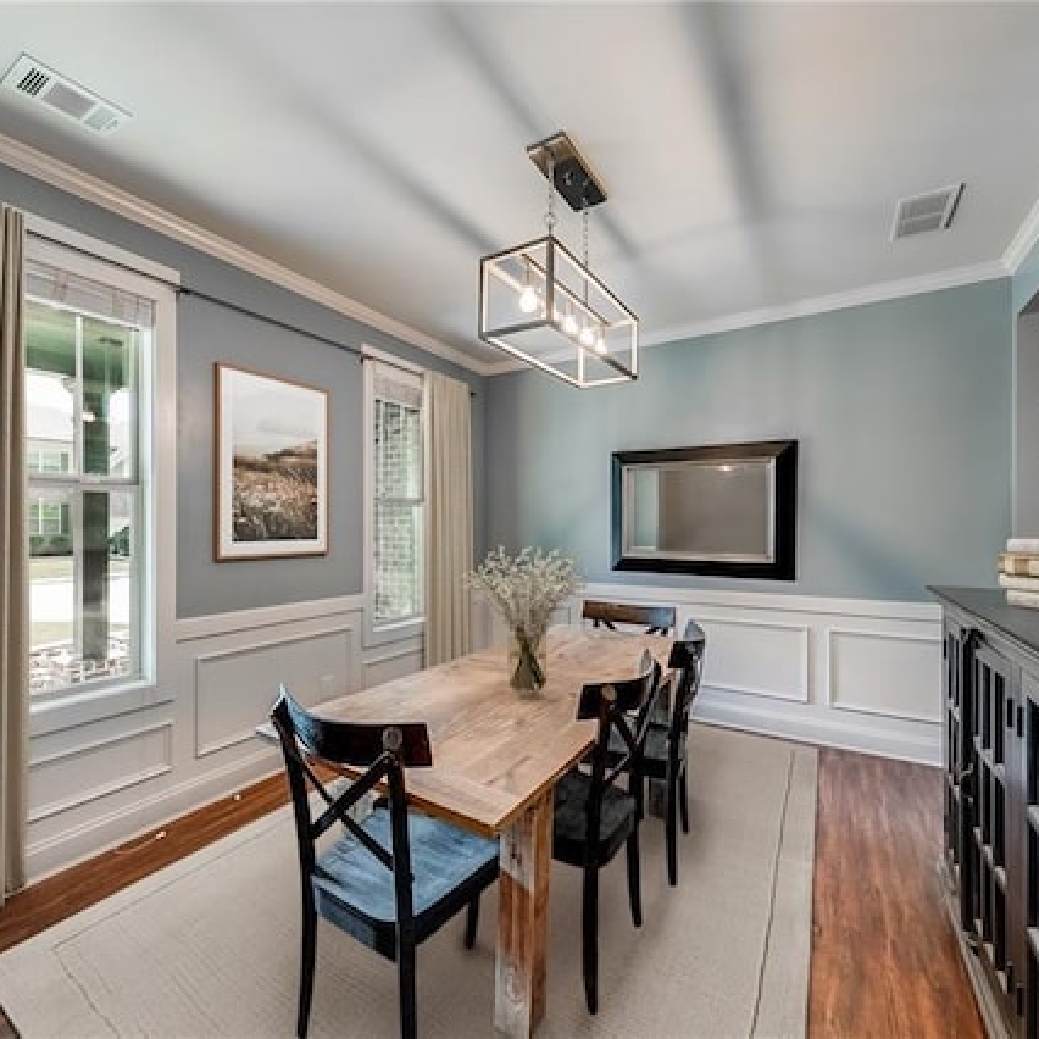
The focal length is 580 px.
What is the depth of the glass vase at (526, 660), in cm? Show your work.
Endpoints: (523, 629), (521, 691)
True size ≈ 23.9 cm
Apparent size = sqrt((523 - 521)^2 + (691 - 629)^2) = 62 px
Distance from the camera = focal length * true size / apparent size = 580 * 23.9 / 62 = 223.6 cm
